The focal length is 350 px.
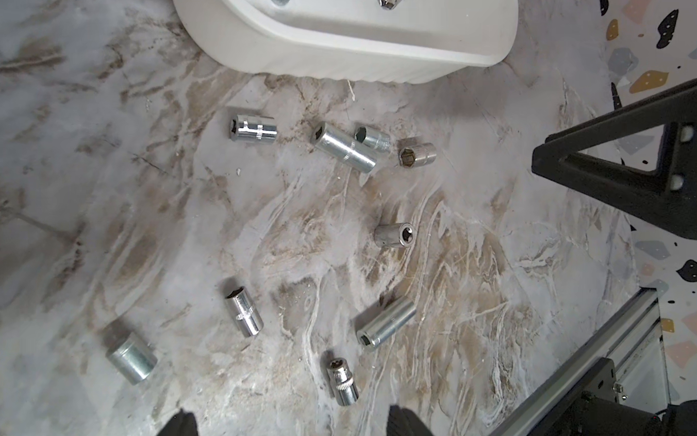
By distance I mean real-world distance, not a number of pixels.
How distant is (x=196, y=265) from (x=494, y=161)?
0.31m

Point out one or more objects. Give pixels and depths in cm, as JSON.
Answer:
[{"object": "small socket", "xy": [343, 380], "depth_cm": 22.7}]

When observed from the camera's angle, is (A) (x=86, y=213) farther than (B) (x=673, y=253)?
No

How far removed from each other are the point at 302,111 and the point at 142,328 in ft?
0.52

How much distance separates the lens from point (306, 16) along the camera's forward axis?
0.24 meters

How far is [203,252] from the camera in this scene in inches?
7.37

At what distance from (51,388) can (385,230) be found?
21.4 cm

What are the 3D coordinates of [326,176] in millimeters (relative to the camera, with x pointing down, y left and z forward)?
(-27, 18, 245)

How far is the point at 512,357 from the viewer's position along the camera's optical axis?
14.81 inches

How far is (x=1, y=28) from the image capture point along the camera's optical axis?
5.38 inches

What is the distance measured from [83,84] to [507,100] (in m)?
0.38

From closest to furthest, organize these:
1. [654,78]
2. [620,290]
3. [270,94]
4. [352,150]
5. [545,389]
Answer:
[270,94] → [352,150] → [545,389] → [620,290] → [654,78]

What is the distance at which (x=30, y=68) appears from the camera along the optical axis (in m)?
0.14

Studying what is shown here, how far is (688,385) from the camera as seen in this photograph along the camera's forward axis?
632 mm

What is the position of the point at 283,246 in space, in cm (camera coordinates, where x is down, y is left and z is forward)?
(1.8, 4.3, 22.0)

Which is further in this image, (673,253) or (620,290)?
(673,253)

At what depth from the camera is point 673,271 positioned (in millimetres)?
619

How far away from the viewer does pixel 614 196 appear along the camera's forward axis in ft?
0.70
